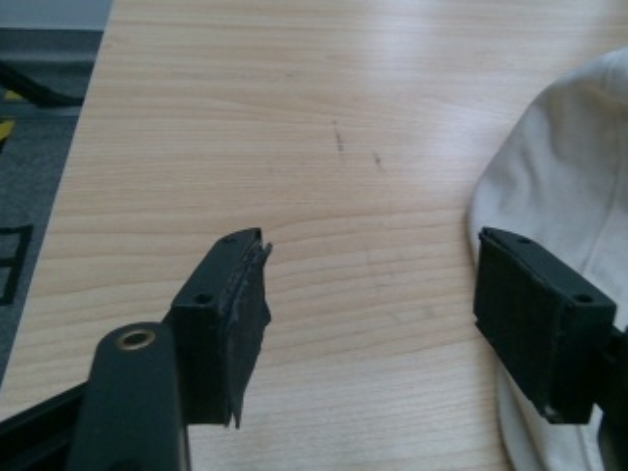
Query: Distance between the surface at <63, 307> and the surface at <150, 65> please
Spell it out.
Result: Eighteen centimetres
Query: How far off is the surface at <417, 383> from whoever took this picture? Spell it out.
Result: Seventeen centimetres
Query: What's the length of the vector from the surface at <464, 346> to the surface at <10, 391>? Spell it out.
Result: Seventeen centimetres
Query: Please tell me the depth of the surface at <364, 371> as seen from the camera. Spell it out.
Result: Seventeen centimetres
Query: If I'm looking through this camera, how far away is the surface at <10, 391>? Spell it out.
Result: Fifteen centimetres
